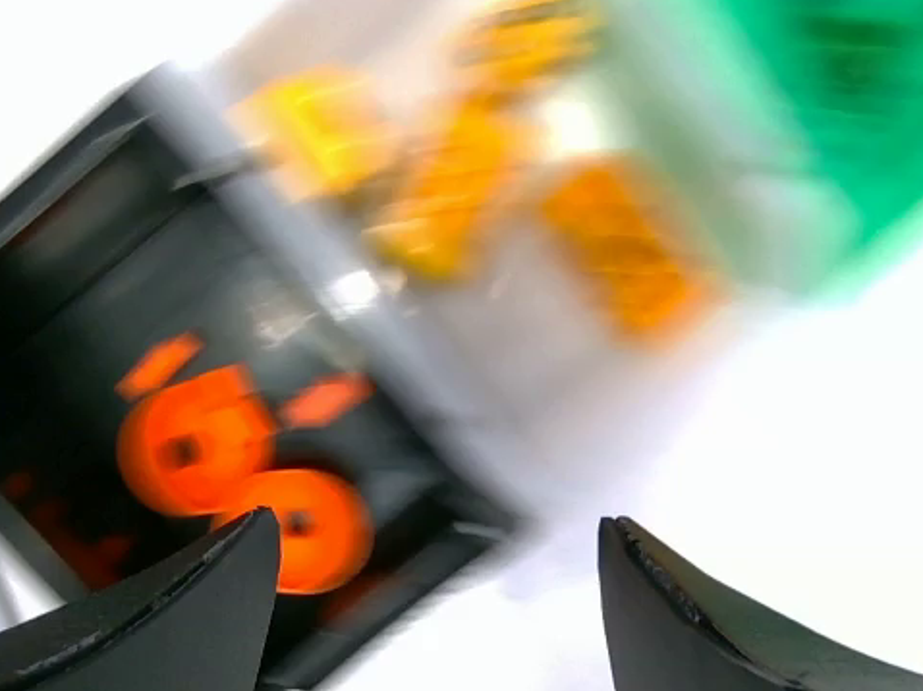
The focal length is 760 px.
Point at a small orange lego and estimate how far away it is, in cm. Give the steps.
Location: (647, 288)
Opposite edges: (575, 169), (671, 323)
Apparent size = √((671 − 575)² + (323 − 169)²) = 181 px
Actual size ≈ 6.1 cm
Depth = focal length × actual size ÷ apparent size = 760 × 6.1 ÷ 181 = 25.6 cm
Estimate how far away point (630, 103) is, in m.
0.234
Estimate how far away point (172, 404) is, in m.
0.281
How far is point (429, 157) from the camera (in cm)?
26.2
